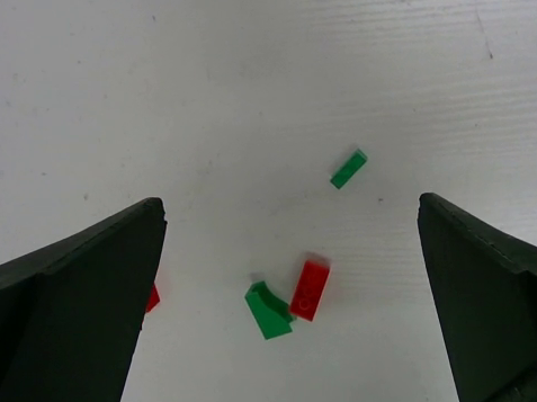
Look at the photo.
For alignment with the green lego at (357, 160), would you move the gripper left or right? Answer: Right.
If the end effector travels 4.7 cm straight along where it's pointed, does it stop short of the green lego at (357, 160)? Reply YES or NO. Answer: YES.
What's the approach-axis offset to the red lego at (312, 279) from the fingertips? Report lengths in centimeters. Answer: ~3.0 cm.
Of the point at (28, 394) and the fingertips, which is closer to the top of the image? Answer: The fingertips.
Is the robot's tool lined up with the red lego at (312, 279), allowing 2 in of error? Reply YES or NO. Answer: NO.
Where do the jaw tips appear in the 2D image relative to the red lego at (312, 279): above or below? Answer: Above.
